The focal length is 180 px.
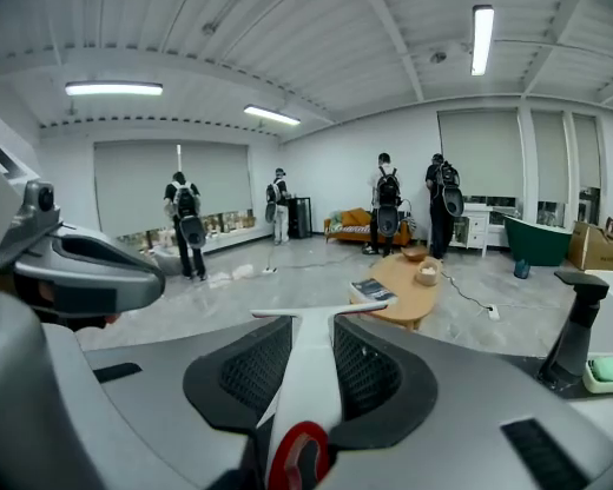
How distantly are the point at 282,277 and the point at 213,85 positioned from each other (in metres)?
2.980

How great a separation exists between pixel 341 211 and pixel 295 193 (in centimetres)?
148.5

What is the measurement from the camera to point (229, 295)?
2.004 meters

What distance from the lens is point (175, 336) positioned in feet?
4.284

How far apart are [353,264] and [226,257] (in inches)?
94.70

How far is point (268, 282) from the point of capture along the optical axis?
2.294m

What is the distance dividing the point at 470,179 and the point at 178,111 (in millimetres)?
5281

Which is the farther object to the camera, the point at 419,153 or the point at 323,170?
the point at 323,170

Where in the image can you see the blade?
[316,311]

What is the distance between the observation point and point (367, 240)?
3.115 metres

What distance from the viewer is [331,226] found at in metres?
3.629

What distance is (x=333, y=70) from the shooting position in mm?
1774

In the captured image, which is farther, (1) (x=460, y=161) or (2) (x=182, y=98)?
(1) (x=460, y=161)

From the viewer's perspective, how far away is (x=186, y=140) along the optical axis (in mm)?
3063

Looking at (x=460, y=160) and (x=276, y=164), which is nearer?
(x=460, y=160)

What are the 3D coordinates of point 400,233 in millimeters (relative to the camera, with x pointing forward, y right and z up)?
(2711, 1540, 170)

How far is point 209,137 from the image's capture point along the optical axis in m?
3.234

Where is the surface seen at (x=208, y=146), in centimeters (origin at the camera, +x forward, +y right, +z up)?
(342.2, -226.8, 220.7)
